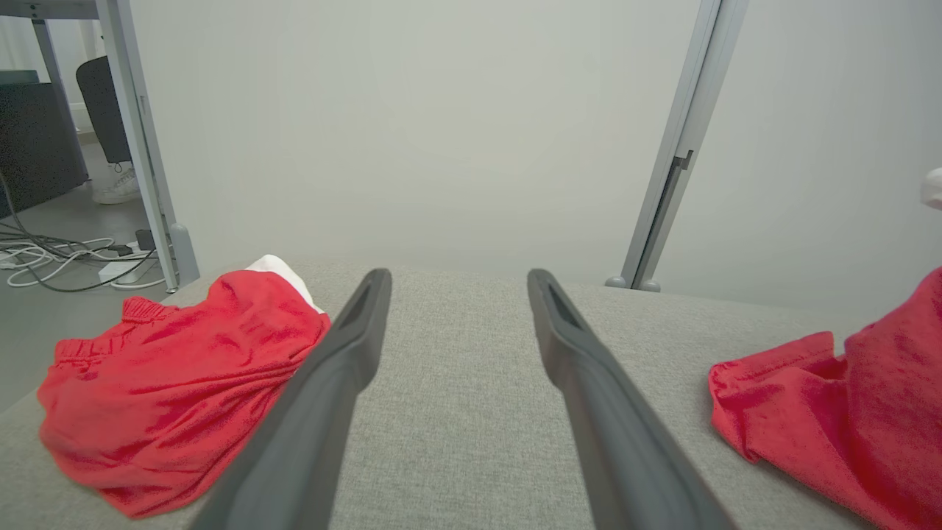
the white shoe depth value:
143.9 cm
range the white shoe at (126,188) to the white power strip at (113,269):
67.5 cm
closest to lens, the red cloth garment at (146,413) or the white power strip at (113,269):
the red cloth garment
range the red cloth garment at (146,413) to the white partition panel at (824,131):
91.9 cm
